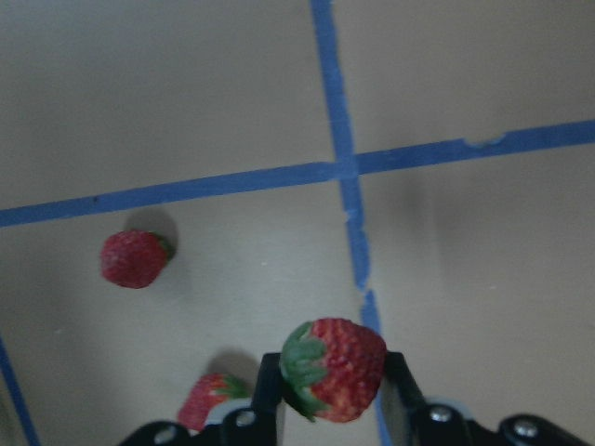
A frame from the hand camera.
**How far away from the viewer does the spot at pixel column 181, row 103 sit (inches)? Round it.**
8 in

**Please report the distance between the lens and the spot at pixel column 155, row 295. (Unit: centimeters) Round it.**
24 cm

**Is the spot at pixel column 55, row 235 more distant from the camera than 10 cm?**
Yep

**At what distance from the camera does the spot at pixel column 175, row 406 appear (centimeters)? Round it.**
26 cm

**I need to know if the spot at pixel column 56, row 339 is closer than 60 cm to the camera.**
Yep

